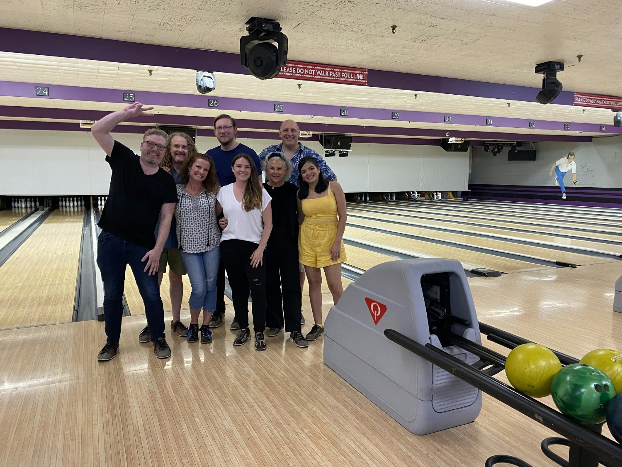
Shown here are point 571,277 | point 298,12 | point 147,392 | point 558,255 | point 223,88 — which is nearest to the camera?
point 147,392

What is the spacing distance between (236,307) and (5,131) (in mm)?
10695

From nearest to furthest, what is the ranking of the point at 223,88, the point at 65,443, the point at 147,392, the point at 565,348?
the point at 65,443 → the point at 147,392 → the point at 565,348 → the point at 223,88

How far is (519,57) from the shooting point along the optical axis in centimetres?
487

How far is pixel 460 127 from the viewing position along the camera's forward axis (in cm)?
1208

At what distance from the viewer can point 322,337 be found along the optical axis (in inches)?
112

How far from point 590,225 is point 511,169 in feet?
27.9

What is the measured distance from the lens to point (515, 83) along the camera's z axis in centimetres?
623

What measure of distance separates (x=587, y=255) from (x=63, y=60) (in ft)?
22.3

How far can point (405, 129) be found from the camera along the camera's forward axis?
1287cm

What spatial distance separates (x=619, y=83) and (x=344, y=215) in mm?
5610

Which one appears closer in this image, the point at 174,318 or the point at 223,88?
the point at 174,318

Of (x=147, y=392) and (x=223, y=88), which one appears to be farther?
(x=223, y=88)

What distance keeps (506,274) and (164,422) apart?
12.7 feet

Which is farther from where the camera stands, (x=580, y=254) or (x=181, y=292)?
(x=580, y=254)

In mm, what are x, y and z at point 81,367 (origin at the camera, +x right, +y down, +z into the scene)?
(-1186, 693, 2379)

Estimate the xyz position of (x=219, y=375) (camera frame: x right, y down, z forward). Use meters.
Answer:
(-0.45, 0.70, 2.28)

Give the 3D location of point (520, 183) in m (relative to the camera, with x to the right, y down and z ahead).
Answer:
(7.70, -1.84, 16.89)

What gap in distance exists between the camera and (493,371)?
5.30 feet

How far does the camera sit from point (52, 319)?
3.25 metres

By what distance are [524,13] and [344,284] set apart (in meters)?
2.71

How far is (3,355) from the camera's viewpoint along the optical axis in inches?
100

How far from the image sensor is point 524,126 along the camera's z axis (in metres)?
11.5
